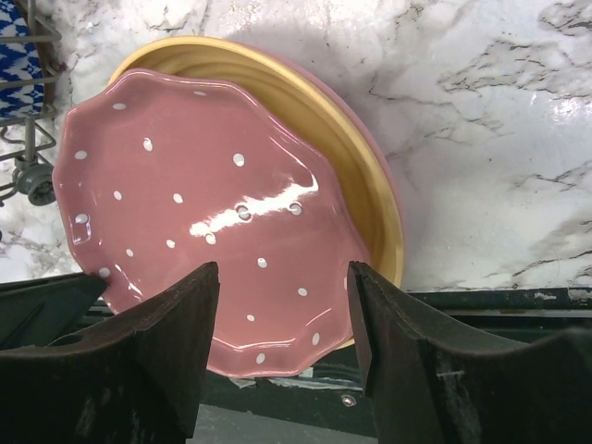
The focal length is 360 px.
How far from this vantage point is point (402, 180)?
19.1 centimetres

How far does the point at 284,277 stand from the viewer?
0.214 metres

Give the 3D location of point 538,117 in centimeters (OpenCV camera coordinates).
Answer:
(10.2, -4.6, 15.2)

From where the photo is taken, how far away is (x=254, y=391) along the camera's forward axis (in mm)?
357

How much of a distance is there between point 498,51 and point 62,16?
0.261 metres

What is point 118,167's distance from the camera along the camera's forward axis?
219 mm

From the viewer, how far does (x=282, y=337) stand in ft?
0.773

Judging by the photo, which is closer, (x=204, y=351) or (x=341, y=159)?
(x=204, y=351)

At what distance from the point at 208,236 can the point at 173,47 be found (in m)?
0.106

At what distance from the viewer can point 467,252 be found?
7.68 inches

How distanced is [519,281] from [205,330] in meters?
0.163

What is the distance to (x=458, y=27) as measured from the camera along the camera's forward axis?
5.85 inches

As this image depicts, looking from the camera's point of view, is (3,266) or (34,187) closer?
(34,187)

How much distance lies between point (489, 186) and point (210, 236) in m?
0.155

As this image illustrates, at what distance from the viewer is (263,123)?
169 millimetres

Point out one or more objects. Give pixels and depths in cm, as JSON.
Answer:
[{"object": "yellow plate", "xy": [356, 148], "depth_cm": 14.8}]

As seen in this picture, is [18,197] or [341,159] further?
[18,197]

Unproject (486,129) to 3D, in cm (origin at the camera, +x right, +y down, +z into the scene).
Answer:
(8.5, -4.3, 16.3)
